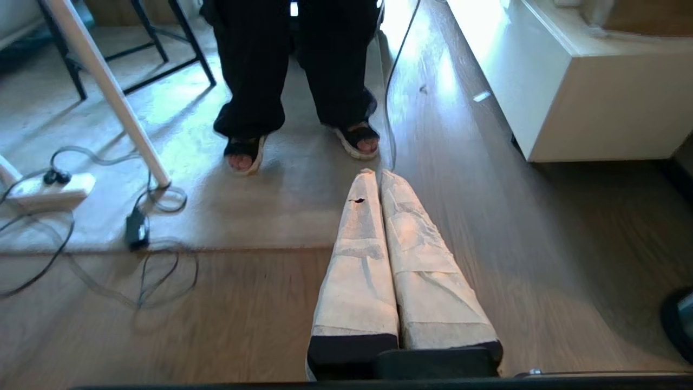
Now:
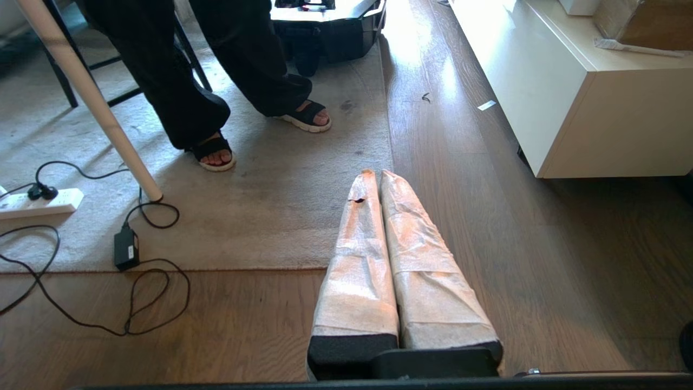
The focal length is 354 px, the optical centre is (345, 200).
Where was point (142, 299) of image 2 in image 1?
[153, 276]
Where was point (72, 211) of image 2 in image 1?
[84, 196]
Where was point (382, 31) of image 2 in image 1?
[381, 27]
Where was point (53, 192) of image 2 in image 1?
[66, 178]
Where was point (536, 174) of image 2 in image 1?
[527, 159]
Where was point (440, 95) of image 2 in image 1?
[437, 87]
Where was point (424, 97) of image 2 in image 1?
[421, 89]
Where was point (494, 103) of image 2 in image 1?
[489, 94]
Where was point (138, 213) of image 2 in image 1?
[147, 198]
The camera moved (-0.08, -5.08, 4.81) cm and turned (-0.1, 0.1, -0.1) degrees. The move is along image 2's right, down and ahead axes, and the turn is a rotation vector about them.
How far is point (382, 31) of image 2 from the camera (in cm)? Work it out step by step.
In image 1: (381, 27)
Lens distortion: small
Without the rotation = (381, 27) rotated by (0.1, -0.1, 0.1) degrees = (381, 26)
Shift in y = 26 − 31 = -5 px, too small to triangulate
Estimated depth ≈ 185.8 cm
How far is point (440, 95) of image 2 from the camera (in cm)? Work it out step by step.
In image 1: (437, 87)
Lens distortion: small
Without the rotation = (437, 87) rotated by (0.1, -0.1, 0.1) degrees = (437, 87)
Shift in y = 87 − 95 = -8 px, too small to triangulate
Estimated depth ≈ 142.5 cm
